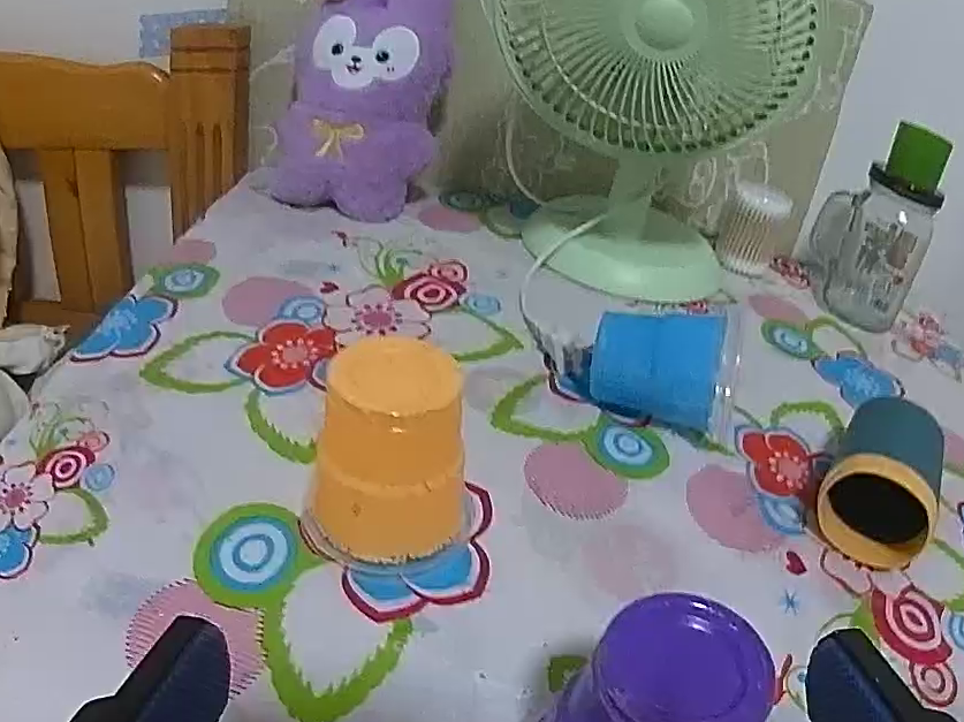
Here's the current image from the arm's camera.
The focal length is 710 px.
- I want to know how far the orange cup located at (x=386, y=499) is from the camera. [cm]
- 27.0 centimeters
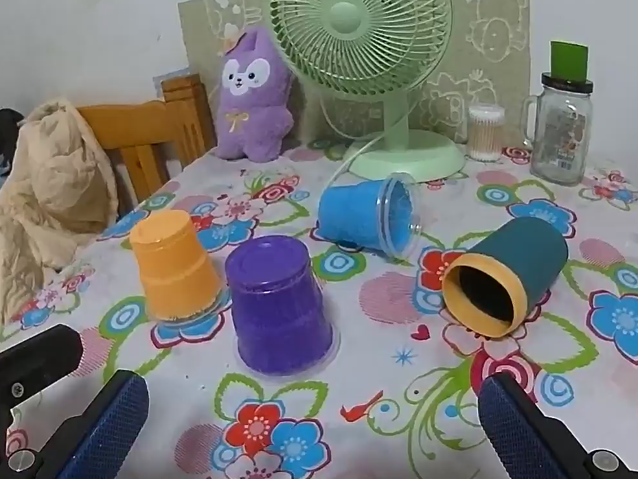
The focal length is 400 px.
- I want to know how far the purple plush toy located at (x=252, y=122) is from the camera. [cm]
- 58.9 centimeters
